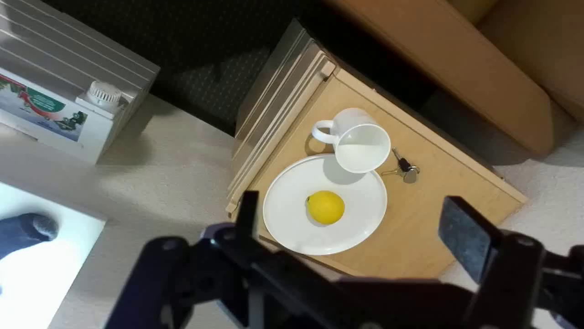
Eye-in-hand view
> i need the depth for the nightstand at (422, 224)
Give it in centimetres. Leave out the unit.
78.3
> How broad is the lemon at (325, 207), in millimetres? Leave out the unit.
76
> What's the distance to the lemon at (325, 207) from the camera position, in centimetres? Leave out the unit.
66.1
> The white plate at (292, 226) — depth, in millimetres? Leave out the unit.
746
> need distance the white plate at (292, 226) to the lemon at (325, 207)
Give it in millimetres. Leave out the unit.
120
